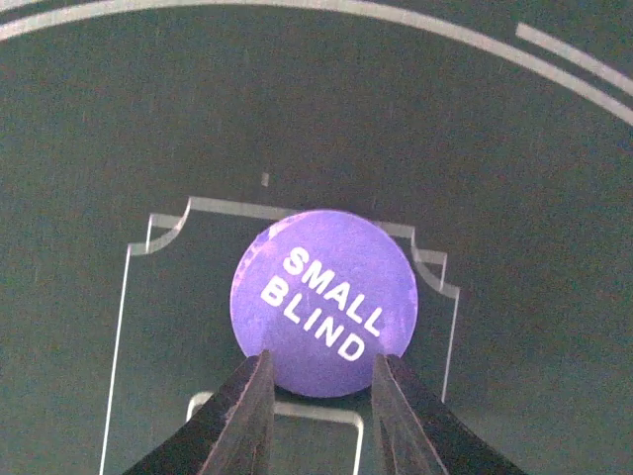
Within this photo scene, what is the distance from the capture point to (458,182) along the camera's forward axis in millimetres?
100

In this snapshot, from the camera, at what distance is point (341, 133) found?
0.100 m

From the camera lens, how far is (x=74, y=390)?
99 mm

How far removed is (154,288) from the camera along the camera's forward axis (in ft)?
0.326

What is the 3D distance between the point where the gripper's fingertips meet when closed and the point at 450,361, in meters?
0.034

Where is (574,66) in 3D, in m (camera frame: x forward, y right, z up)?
(0.101, 0.069, 0.045)

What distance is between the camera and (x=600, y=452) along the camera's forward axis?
10.2 centimetres

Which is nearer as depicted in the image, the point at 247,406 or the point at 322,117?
the point at 247,406

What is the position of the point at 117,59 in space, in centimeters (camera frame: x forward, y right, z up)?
(9.9, -5.0, 4.6)

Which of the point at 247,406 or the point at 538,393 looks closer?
the point at 247,406

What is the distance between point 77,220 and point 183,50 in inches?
2.03

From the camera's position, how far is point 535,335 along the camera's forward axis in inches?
3.98

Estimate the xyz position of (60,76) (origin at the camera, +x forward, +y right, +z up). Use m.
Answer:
(0.099, -0.065, 0.042)

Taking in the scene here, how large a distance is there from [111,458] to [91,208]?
0.214 feet

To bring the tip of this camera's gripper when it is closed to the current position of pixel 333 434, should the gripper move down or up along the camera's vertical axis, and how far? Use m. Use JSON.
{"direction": "down", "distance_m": 0.018}

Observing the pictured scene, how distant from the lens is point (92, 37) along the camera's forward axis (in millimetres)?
99

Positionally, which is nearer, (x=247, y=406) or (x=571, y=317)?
(x=247, y=406)

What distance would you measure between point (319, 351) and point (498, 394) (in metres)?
0.052

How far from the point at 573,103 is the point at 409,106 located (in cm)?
4.3

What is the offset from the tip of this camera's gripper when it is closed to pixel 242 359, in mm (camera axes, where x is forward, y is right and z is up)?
(5, -21, 2)

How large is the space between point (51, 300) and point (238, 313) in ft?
0.170

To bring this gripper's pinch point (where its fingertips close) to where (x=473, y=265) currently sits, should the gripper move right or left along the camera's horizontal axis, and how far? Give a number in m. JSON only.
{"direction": "right", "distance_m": 0.039}

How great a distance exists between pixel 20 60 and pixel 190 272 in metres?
0.070

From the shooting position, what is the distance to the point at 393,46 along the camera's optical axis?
0.328 feet

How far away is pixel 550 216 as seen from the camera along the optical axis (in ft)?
0.331
